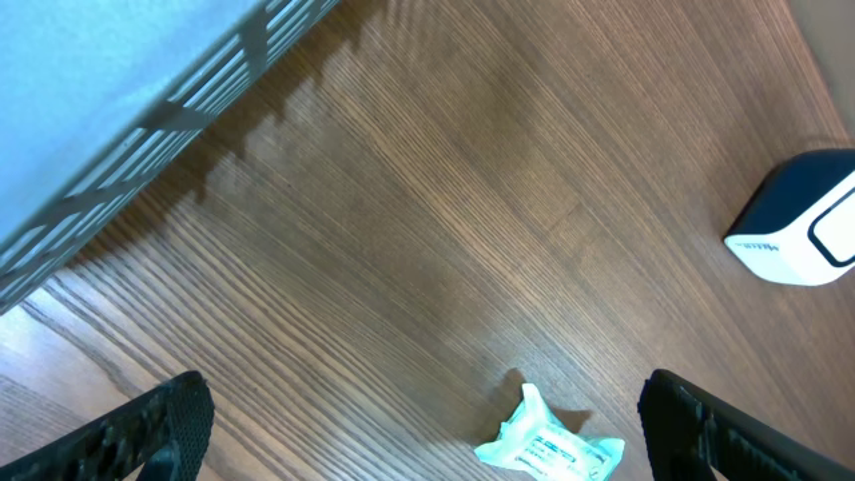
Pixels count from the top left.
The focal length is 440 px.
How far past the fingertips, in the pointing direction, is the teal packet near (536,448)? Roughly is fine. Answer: 17 cm
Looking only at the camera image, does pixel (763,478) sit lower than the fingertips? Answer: yes
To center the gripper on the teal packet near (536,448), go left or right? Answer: right
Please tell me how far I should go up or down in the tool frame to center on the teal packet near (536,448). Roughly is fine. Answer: 23 cm down
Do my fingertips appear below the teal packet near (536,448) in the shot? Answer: no
